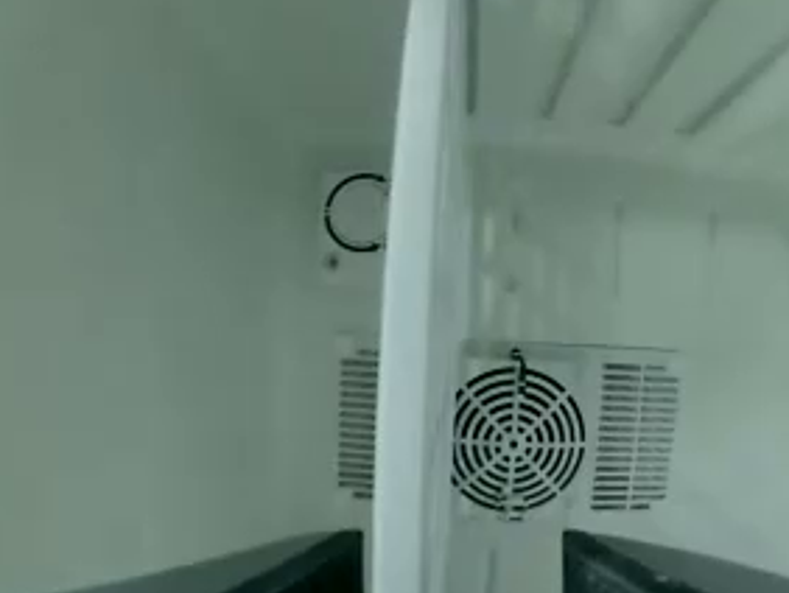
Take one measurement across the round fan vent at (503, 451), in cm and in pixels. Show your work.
Physical span: about 8.6 cm
Opposite edges: (470, 498), (556, 378)
Apparent span = sqrt((556 - 470)^2 + (498 - 378)^2) = 148 px
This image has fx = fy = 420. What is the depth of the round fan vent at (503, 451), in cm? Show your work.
Depth = focal length * physical span / apparent span = 420 * 8.6 / 148 = 24.4 cm
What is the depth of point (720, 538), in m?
0.23
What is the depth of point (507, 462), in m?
0.24
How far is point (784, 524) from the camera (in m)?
0.23
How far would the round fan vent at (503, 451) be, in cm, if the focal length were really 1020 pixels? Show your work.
Depth = focal length * physical span / apparent span = 1020 * 8.6 / 148 = 59.3 cm
